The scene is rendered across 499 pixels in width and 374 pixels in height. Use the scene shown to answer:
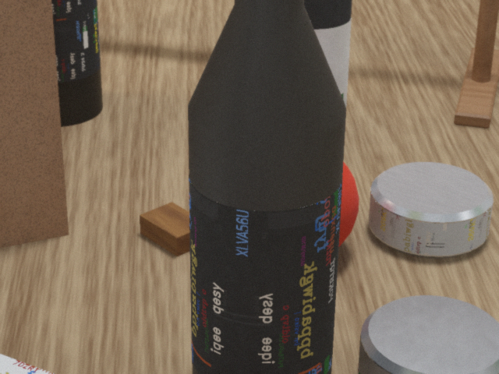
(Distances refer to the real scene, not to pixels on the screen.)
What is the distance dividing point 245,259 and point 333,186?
0.054m

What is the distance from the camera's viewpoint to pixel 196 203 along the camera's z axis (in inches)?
21.60

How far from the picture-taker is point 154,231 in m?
0.784

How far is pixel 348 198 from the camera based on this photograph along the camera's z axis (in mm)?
740

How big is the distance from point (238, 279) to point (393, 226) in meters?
0.248

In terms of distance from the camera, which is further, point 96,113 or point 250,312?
point 96,113

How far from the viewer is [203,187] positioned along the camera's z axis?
0.538 metres

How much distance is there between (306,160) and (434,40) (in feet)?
2.157

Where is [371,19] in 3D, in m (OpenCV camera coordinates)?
(0.128, -0.176, 1.193)

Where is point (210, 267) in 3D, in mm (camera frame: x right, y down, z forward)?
(-19, 39, 555)

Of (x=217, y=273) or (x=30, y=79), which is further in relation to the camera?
(x=30, y=79)

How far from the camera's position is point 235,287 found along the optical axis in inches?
21.68

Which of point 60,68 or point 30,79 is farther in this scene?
point 60,68

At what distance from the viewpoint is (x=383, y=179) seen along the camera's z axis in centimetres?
80.2

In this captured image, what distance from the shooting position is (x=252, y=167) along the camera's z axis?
517mm

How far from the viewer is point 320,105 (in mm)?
518

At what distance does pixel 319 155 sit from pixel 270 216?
37 millimetres
